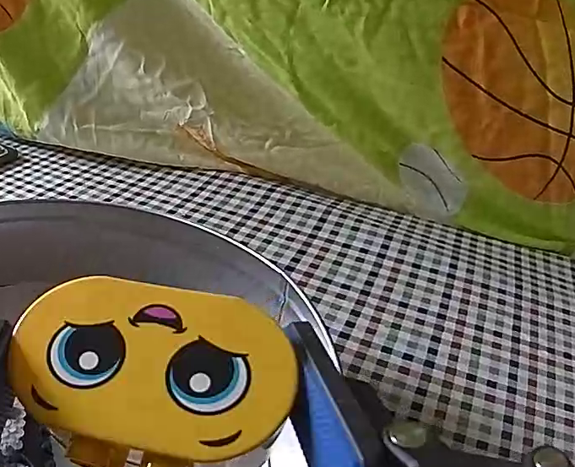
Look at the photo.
If I'm looking through this camera, how far away is the spot at (x=184, y=58) in cm?
=> 42.2 centimetres
How much further from the camera does the spot at (x=104, y=161) appear to be than the spot at (x=360, y=377) in cm?
=> 20.2 centimetres
What's the range from the camera to the spot at (x=66, y=359) in cm?
=> 9.8 centimetres
Does the spot at (x=357, y=261) fall at a range of less than 20 centimetres from the camera?
=> no
Say whether the spot at (x=396, y=243) is located less than 90 centimetres from the camera that shot this.
=> yes
What's the camera's distance to the spot at (x=526, y=113) in cm?
=> 35.1 centimetres
How far is the spot at (x=357, y=261) away from the spot at (x=526, y=113) in cm?
=> 16.9 centimetres
Using depth, how far is the spot at (x=66, y=359) from the spot at (x=184, y=58) in cm?
=> 37.1 centimetres
